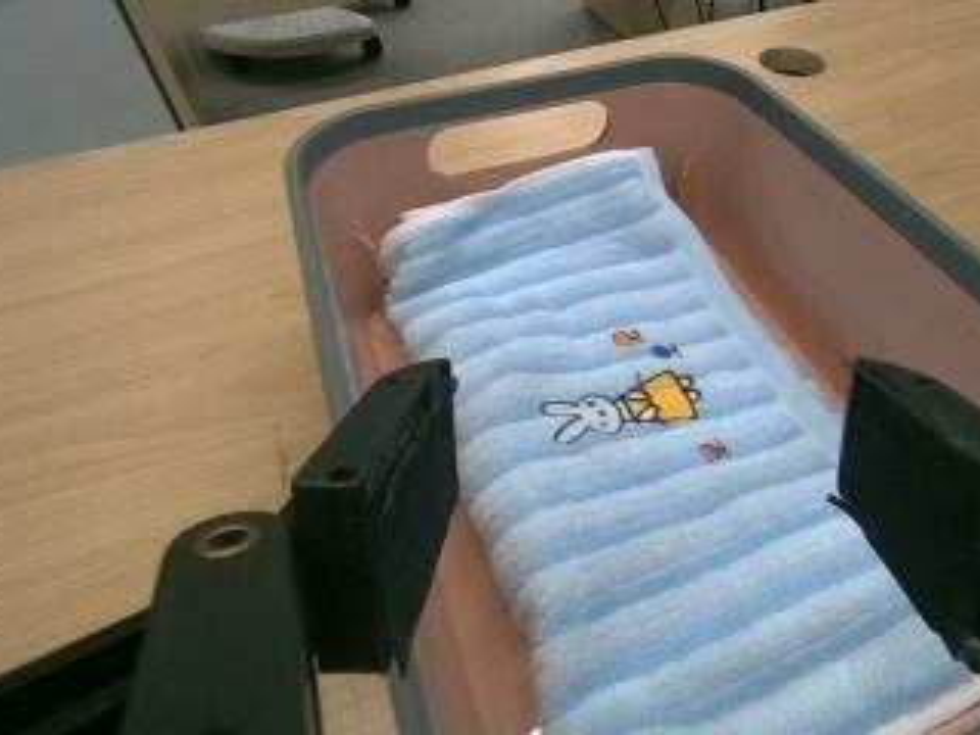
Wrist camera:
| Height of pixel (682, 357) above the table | 22 millimetres |
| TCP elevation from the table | 127 millimetres |
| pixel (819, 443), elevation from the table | 20 millimetres |
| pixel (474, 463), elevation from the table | 28 millimetres |
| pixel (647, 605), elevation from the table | 29 millimetres |
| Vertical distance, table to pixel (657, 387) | 23 millimetres |
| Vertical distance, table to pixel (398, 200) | 50 millimetres |
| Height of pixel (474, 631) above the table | 0 millimetres |
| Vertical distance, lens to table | 217 millimetres |
